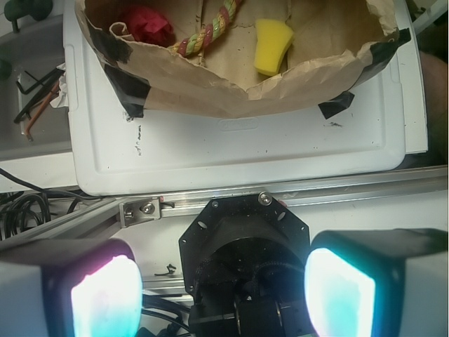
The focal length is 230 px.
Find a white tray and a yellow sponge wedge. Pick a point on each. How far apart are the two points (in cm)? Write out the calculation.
White tray: at (165, 151), depth ≈ 30.5 cm
Yellow sponge wedge: at (275, 35), depth ≈ 24.9 cm
Offset in the image plane ≈ 18.0 cm
Depth offset = 30.5 - 24.9 = 5.6 cm
Total distance = sqrt(offset in the image plane^2 + depth offset^2) = sqrt(18.0^2 + 5.6^2) = 18.9 cm
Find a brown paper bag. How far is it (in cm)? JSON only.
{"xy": [346, 38], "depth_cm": 26.4}
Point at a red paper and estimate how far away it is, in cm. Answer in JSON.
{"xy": [149, 26], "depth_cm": 23.5}
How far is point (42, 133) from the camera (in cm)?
33.8
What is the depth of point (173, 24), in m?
0.280
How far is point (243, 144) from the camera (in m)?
0.297
